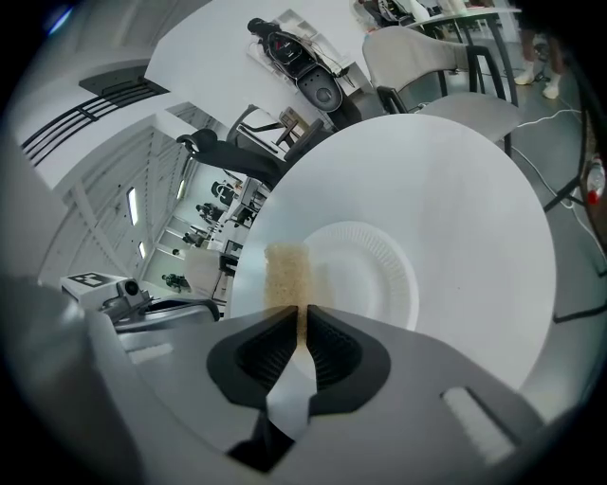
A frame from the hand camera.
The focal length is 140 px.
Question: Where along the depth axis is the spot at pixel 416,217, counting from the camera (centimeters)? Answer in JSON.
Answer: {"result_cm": 11.1}

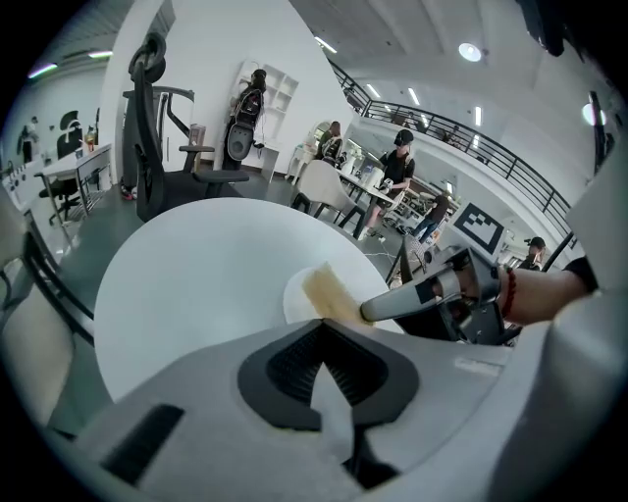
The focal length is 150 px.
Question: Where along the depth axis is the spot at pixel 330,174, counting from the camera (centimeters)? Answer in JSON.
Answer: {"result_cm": 94.7}

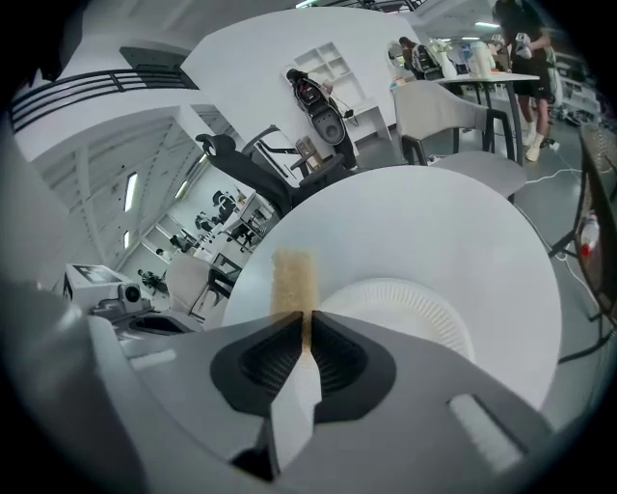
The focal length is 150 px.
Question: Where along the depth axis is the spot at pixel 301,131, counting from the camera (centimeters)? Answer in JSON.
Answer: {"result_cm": 231.8}

